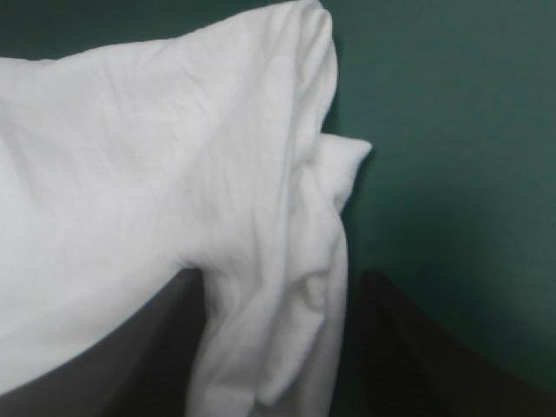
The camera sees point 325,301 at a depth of 11.3cm.
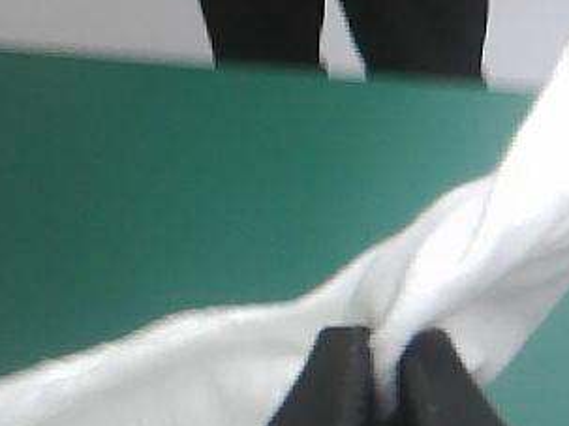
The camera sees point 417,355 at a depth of 10.9cm.
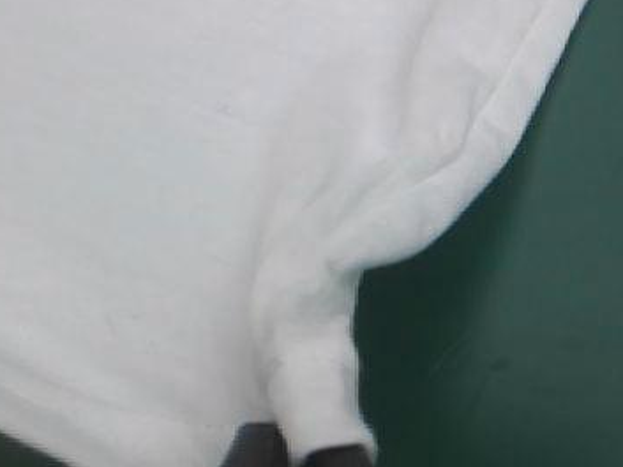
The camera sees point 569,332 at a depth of 22.8cm.
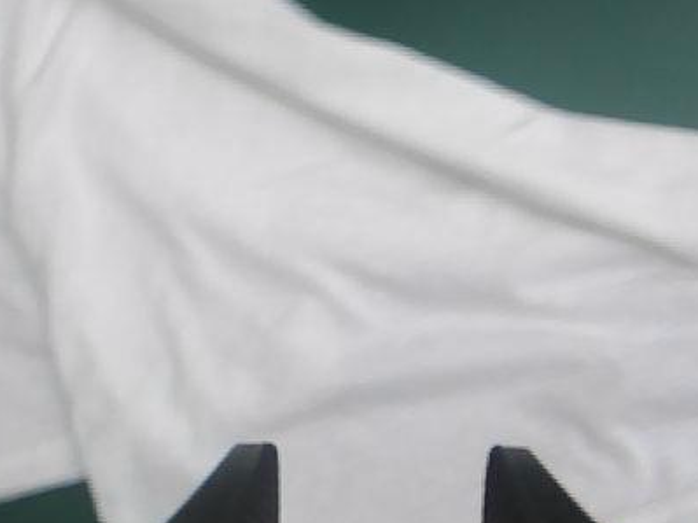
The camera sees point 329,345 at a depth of 35.7cm.
